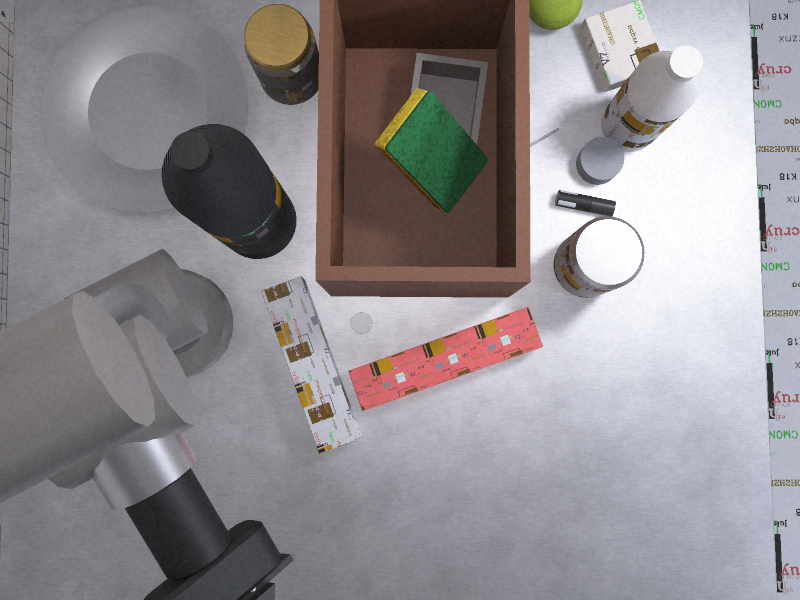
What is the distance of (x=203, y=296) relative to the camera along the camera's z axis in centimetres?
93.0

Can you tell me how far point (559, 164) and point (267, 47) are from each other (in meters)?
0.349

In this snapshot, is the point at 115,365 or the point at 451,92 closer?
the point at 115,365

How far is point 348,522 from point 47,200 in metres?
0.499

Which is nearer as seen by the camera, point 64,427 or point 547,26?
point 64,427

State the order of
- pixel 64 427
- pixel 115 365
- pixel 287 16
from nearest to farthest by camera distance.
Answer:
pixel 64 427, pixel 115 365, pixel 287 16

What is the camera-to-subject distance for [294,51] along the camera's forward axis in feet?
2.841

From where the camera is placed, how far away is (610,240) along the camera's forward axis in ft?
2.812

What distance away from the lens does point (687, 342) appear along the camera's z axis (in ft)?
3.143

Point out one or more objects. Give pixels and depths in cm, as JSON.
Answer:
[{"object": "box", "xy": [311, 364], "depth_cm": 92.0}, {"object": "can", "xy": [599, 257], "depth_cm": 85.6}]

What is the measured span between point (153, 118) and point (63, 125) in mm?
101

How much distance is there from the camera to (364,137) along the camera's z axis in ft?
3.203

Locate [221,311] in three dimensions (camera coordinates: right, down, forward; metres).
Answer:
(-0.194, 0.012, 0.928)

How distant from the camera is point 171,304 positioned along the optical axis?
2.502 feet

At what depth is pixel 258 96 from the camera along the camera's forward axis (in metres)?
0.984

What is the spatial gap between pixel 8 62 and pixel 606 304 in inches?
32.52

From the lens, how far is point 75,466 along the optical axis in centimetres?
58.9

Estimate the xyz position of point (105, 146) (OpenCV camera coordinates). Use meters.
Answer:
(-0.336, -0.175, 0.976)
